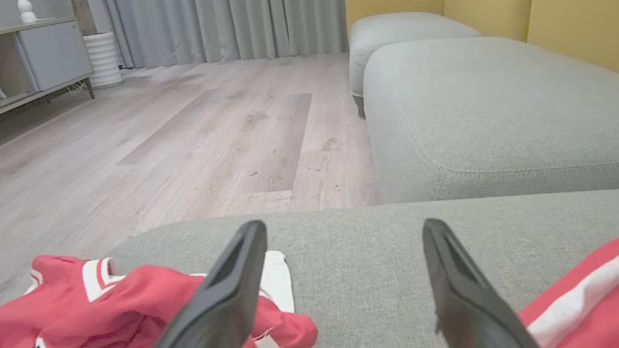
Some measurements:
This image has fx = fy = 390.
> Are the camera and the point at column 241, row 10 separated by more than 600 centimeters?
No
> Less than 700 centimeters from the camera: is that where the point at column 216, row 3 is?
Yes
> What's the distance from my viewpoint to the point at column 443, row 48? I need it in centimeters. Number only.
122.0
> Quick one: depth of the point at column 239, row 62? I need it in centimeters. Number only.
360.3
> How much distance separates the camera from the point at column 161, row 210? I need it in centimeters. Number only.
123.5
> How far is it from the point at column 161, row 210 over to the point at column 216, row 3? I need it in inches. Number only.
109.3
